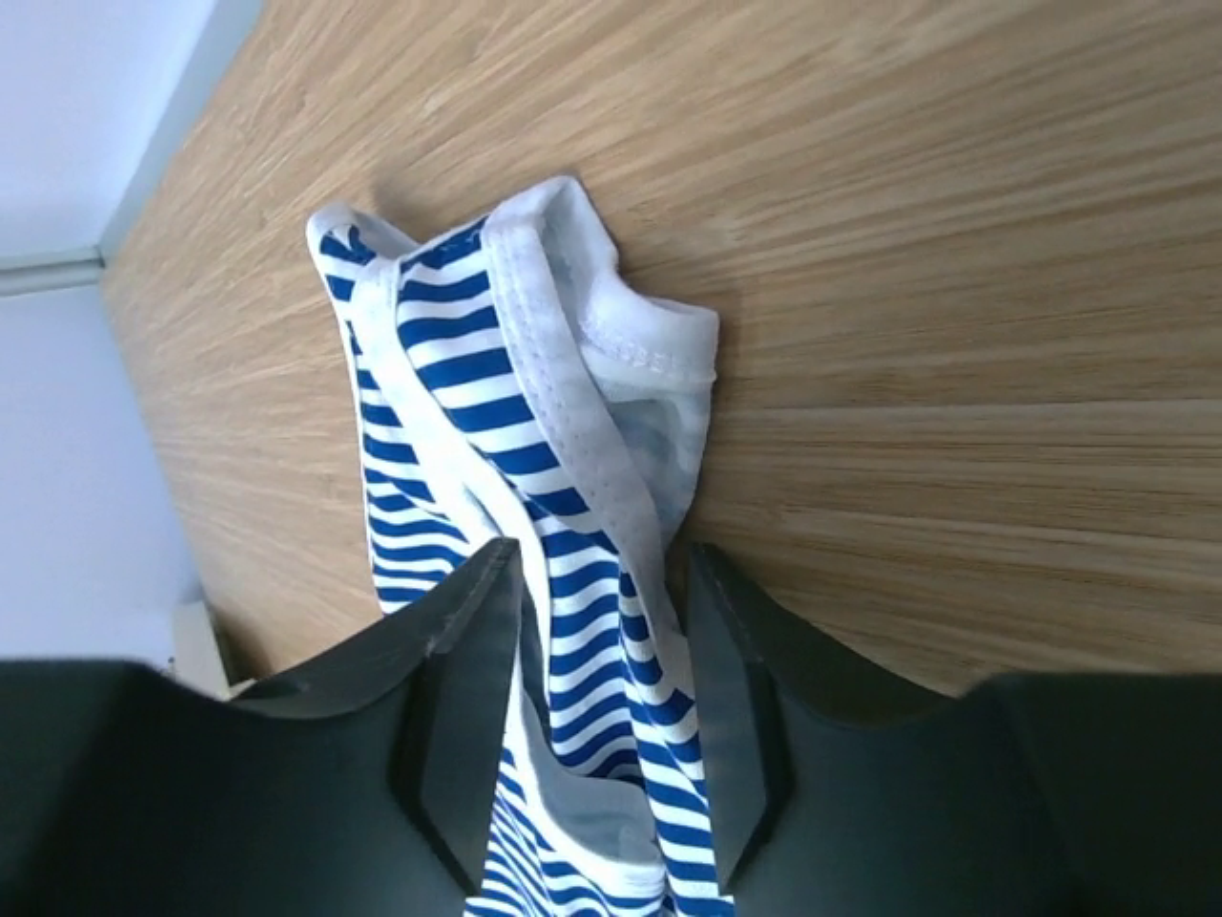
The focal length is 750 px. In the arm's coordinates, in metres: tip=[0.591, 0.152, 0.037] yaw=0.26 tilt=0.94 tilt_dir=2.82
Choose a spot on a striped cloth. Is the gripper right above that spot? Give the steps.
Striped cloth: at (485, 425)
Where the gripper would land: (599, 548)
Offset right in the image ~ -0.015 m
Offset up in the image ~ 0.025 m
Image right, in the arm's axes = (cos(yaw), sin(yaw)) = (cos(0.26), sin(0.26)) = (0.966, 0.257)
Image up, in the arm's axes = (-sin(yaw), cos(yaw)) = (-0.257, 0.966)
Move = offset right * image right + offset up * image up = -0.015 * (0.966, 0.257) + 0.025 * (-0.257, 0.966) = (-0.021, 0.020) m
Goal = tip + move = (0.591, 0.152) + (-0.021, 0.020) = (0.570, 0.172) m
Length of the move = sqrt((-0.021)**2 + 0.020**2) = 0.029 m
Lined up (within 0.02 m)? 0.029 >= 0.02, so no
